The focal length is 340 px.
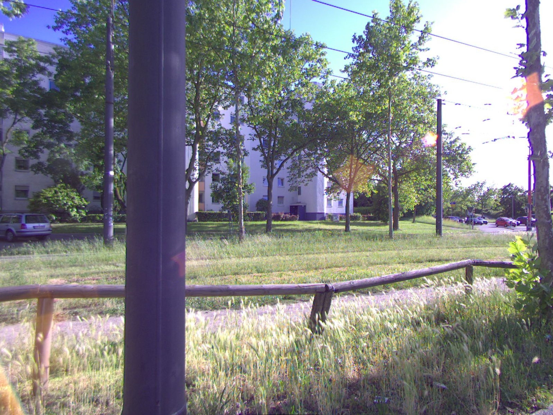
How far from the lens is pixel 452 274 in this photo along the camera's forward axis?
24.8ft

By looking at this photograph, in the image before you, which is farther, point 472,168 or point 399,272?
point 472,168

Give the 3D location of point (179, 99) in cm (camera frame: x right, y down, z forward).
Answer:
(-56, -60, 200)

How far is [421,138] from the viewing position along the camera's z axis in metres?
26.4

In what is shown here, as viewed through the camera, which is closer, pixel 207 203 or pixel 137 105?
pixel 137 105

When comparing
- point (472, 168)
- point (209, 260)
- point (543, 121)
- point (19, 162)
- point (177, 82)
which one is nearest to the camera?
point (177, 82)

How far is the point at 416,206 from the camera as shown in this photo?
65240 mm

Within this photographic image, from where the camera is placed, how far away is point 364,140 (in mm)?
30390

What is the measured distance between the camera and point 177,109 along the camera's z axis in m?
1.98

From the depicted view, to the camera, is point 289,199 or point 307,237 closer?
point 307,237

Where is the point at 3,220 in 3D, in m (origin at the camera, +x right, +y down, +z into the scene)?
(-13.84, 0.67, 17.91)

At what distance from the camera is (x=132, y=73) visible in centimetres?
190

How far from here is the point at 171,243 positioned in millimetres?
11239

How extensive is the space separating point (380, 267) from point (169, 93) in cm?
759

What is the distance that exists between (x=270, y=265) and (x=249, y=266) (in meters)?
0.52

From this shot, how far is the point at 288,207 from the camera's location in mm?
53861

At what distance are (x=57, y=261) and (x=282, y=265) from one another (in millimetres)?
5916

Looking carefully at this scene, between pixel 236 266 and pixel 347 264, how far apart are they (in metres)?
2.84

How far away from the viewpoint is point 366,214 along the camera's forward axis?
2215 inches

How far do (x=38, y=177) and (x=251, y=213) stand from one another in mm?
23238

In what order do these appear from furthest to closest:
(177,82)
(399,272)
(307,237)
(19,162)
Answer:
(19,162), (307,237), (399,272), (177,82)

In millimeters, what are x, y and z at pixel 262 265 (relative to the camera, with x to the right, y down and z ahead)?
(-354, 1400, 8512)

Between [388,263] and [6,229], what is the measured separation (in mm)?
19139
